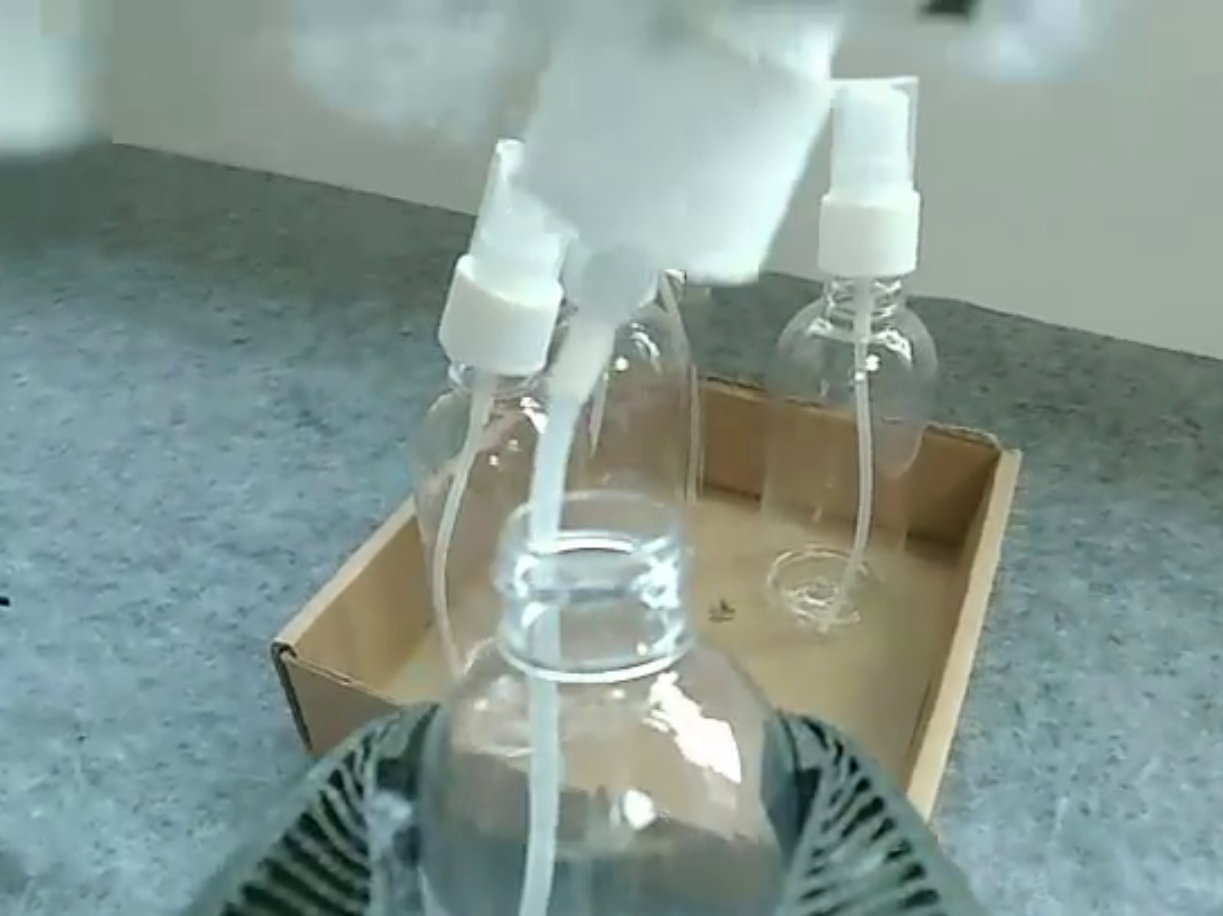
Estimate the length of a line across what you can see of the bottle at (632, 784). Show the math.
Actual span ≈ 3.9 cm
Endpoints: (420, 784), (791, 784)
Span in pixels = 791 − 420 = 371 px
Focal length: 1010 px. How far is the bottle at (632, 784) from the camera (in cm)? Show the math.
Depth = focal length × actual span ÷ span in pixels = 1010 × 3.9 ÷ 371 = 10.6 cm
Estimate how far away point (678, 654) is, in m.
0.11
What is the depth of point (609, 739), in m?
0.10
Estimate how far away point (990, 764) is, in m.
0.26
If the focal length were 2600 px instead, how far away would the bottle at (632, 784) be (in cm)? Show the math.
Depth = focal length × actual span ÷ span in pixels = 2600 × 3.9 ÷ 371 = 27.3 cm
